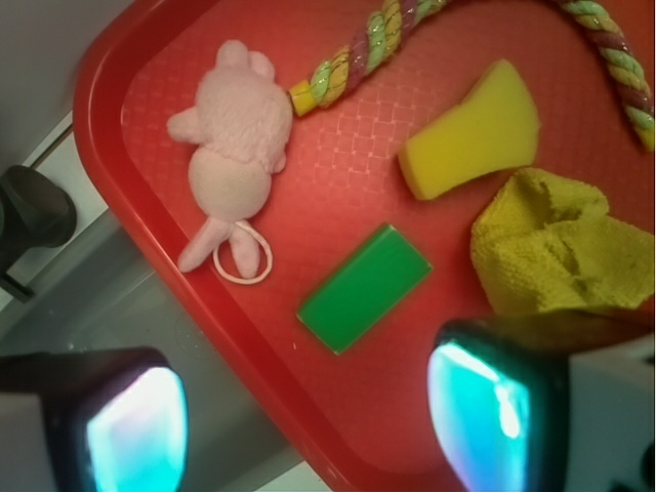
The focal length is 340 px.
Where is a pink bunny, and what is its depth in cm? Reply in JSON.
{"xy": [238, 122], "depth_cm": 13.0}
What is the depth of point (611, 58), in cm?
14.1
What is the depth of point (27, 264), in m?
0.182
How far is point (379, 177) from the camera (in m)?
0.160
